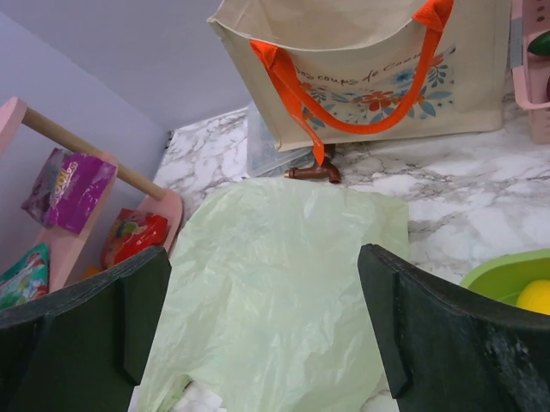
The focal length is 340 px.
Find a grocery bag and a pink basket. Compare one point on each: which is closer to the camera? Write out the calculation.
Grocery bag: pixel (345, 70), depth ≈ 37.6 cm
Pink basket: pixel (529, 13), depth ≈ 44.5 cm
Compare the depths: 37.6 < 44.5
Closer to the camera: grocery bag
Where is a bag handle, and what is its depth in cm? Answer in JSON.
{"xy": [434, 13], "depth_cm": 29.1}
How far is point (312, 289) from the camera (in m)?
0.386
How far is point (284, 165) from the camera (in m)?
0.619
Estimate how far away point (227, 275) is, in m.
0.529
